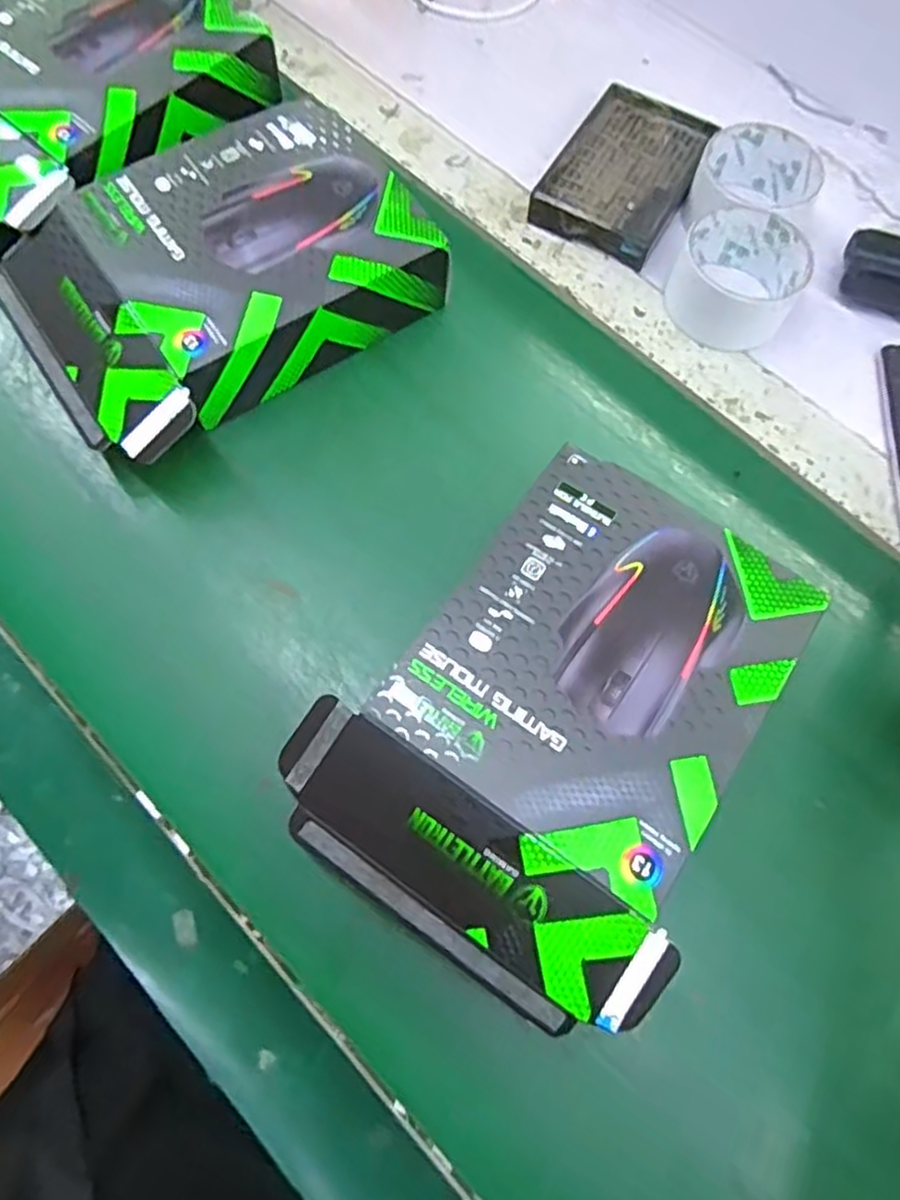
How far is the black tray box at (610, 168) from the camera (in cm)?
51.1
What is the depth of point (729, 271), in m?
0.450
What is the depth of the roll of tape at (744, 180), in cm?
49.7
